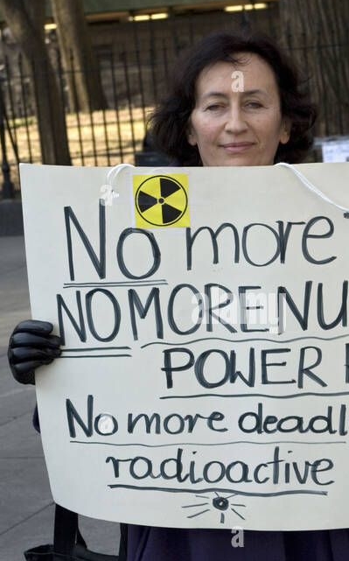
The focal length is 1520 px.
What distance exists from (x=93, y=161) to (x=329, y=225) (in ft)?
60.0

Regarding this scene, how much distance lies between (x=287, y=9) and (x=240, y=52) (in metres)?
11.6

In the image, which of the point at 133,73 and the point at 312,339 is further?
the point at 133,73

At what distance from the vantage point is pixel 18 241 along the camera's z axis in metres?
16.8

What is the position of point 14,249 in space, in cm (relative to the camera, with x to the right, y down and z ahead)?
(-169, -32, 1615)

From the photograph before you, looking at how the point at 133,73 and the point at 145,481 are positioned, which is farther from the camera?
the point at 133,73

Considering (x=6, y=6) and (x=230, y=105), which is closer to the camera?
(x=230, y=105)

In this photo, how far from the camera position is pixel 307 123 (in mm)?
3046

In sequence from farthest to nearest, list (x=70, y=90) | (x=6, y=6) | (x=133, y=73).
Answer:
(x=133, y=73) > (x=70, y=90) > (x=6, y=6)

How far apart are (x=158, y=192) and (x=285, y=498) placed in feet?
2.07

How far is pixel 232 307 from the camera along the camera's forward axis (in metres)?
2.96

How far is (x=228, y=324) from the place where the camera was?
2958mm

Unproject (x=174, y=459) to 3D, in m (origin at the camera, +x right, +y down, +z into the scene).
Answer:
(0.00, 0.35, 2.97)

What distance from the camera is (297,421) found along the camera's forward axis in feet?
9.73

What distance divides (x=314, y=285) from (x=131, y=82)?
27644 millimetres

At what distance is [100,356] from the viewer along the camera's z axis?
3.02m

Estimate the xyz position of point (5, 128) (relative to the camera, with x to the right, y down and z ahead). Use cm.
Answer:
(-209, -188, 1904)

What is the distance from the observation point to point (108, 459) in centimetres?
305

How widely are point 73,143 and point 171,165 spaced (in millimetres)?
19776

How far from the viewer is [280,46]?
313cm

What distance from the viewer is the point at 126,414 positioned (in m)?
3.03

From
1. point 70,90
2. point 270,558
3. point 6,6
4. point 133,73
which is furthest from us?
point 133,73

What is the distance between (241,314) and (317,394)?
216 millimetres
